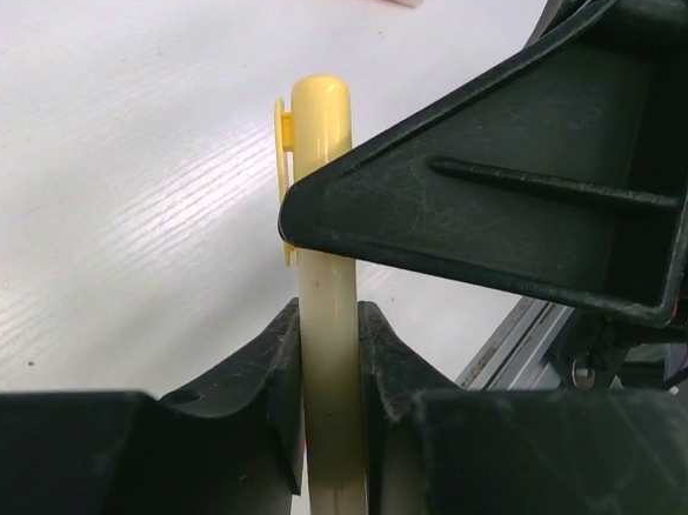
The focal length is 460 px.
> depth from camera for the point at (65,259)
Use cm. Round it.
23 cm
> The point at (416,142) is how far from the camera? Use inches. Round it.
4 in
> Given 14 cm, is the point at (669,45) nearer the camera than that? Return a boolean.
true
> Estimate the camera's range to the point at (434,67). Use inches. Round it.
15 in
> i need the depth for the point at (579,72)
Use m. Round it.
0.10 m
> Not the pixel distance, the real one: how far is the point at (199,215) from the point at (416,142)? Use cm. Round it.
19 cm
